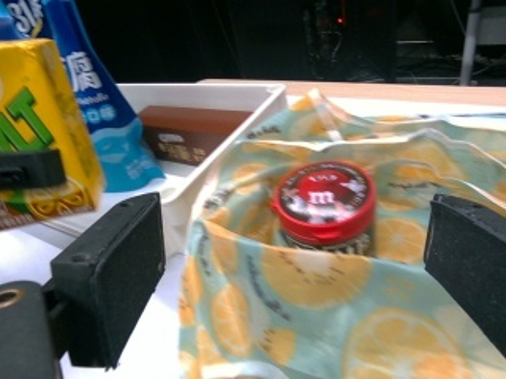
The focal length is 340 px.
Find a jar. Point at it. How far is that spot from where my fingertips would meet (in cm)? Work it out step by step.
Where the fingertips would meet: at (290, 215), depth ≈ 11.2 cm
Jar: at (323, 204), depth ≈ 21.0 cm
Ahead = object depth - fingertip depth = 21.0 - 11.2 = 9.8 cm
Right of the fingertips ≈ 2.8 cm
Down from the fingertips ≈ 0.0 cm
Straight-line distance = √(ahead² + right² + down²) = √(9.8² + 2.8² + 0.0²) = 10.2 cm
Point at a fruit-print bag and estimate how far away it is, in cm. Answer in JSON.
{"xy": [294, 313], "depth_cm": 16.3}
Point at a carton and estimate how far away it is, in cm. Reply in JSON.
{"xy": [2, 100], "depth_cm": 18.9}
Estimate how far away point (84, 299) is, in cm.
6.3
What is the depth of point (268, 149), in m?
0.249
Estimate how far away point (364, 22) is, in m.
1.795
